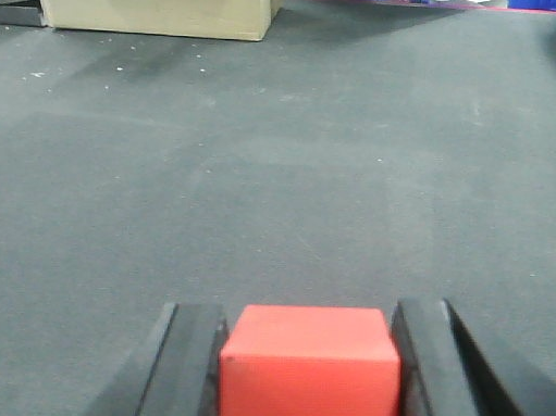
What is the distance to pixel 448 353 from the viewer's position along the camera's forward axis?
0.308 feet

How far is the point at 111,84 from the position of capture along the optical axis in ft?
2.928

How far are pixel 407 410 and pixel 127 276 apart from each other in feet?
1.490

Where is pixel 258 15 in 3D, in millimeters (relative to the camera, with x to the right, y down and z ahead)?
(-37, -369, 1028)

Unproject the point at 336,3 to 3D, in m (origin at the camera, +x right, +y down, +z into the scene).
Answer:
(0.138, -0.479, 1.246)

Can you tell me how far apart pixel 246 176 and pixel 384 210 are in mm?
173

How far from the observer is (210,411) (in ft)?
0.288

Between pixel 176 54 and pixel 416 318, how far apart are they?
3.177 ft

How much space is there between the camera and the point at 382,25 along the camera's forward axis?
43.83 inches

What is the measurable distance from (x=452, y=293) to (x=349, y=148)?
0.913 feet

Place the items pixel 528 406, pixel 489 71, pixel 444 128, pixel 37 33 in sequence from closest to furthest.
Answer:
1. pixel 528 406
2. pixel 444 128
3. pixel 489 71
4. pixel 37 33

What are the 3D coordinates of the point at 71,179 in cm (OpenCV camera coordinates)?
(-24.5, -3.4, 65.9)

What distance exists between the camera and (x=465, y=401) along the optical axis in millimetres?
84

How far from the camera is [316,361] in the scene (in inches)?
3.75

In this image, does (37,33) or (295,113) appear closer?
(295,113)

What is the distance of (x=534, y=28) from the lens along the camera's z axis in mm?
1060

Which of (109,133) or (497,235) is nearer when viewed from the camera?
(497,235)

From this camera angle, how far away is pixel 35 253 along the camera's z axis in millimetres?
549

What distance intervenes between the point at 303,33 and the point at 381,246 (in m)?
0.677

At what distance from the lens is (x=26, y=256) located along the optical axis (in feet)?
1.786

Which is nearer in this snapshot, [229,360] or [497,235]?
[229,360]

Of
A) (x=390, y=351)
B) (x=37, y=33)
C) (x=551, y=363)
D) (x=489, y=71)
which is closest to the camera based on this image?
(x=390, y=351)

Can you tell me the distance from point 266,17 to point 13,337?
809mm
